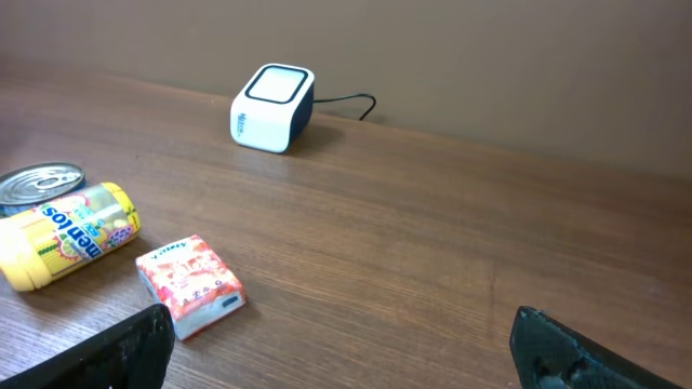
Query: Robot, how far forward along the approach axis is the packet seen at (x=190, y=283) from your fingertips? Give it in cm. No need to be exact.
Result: 13
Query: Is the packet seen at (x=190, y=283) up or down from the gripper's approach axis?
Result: down
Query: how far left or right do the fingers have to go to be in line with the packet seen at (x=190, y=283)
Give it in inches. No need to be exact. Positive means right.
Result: -4
